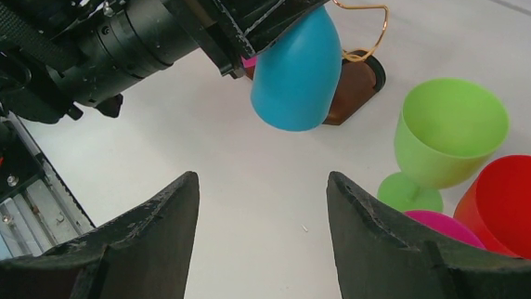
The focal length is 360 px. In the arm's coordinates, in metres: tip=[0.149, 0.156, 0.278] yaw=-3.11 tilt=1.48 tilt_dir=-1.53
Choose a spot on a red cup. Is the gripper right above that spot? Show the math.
Red cup: at (510, 206)
Where the gripper would land: (291, 298)
Offset right in the image: about 0.179 m
Offset up in the image: about 0.040 m
Image right, in the arm's axes = (cos(yaw), sin(yaw)) = (cos(-3.11), sin(-3.11)) = (-1.000, -0.032)
Image up, in the arm's axes = (-sin(yaw), cos(yaw)) = (0.032, -1.000)
Move = offset right * image right + offset up * image up = 0.179 * (-1.000, -0.032) + 0.040 * (0.032, -1.000) = (-0.178, -0.046) m
Goal = tip + move = (0.149, 0.156) + (-0.178, -0.046) = (-0.029, 0.110) m
Length of the move = sqrt((-0.178)^2 + (-0.046)^2) = 0.184 m
Lined up (within 0.02 m)? 0.184 >= 0.02, so no
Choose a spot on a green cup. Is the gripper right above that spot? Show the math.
Green cup: at (454, 123)
Where the gripper would land: (291, 298)
Offset right in the image: about 0.164 m
Offset up in the image: about 0.128 m
Image right, in the arm's axes = (cos(yaw), sin(yaw)) = (cos(-3.11), sin(-3.11)) = (-1.000, -0.032)
Image up, in the arm's axes = (-sin(yaw), cos(yaw)) = (0.032, -1.000)
Move = offset right * image right + offset up * image up = 0.164 * (-1.000, -0.032) + 0.128 * (0.032, -1.000) = (-0.160, -0.133) m
Goal = tip + move = (0.149, 0.156) + (-0.160, -0.133) = (-0.011, 0.023) m
Length of the move = sqrt((-0.160)^2 + (-0.133)^2) = 0.208 m
Lined up (within 0.02 m)? 0.208 >= 0.02, so no
